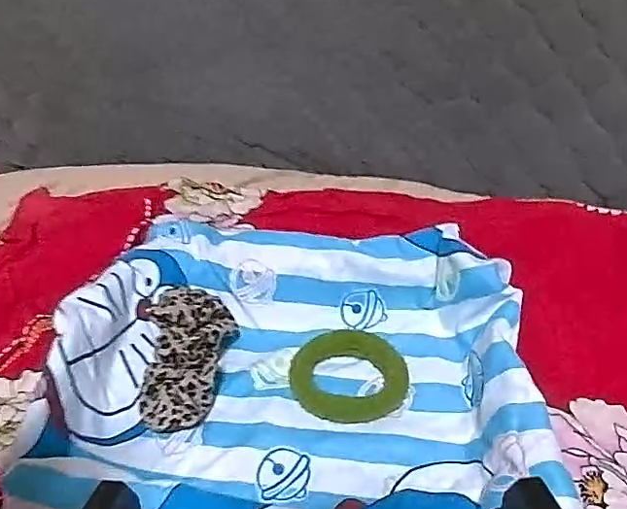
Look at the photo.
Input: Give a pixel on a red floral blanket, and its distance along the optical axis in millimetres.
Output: column 623, row 275, 462 mm
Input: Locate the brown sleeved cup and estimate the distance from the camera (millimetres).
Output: I can't find the brown sleeved cup in this picture.
